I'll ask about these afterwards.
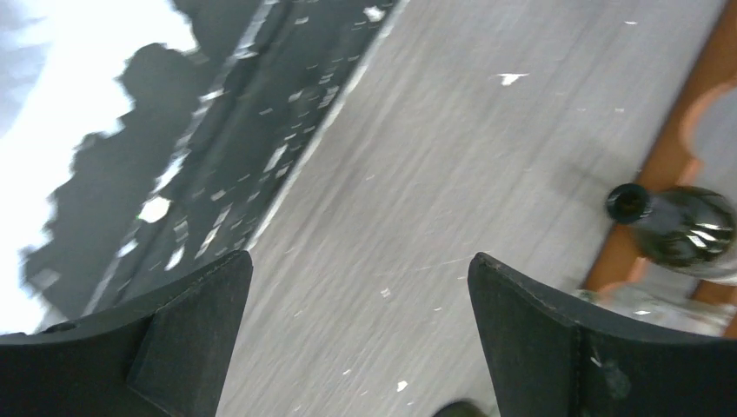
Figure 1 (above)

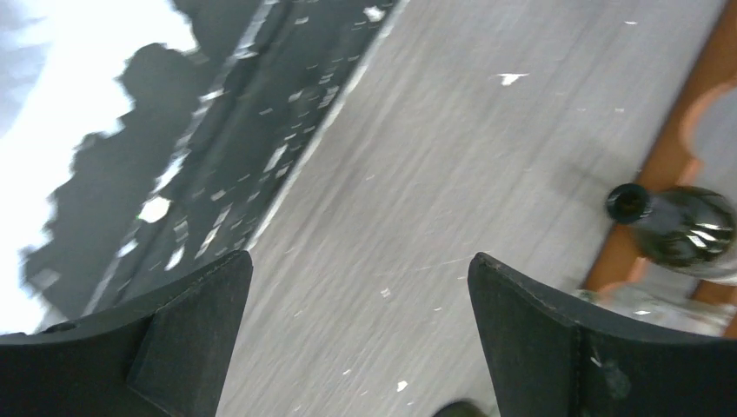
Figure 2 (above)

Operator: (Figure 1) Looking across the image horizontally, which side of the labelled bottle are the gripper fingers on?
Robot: Left
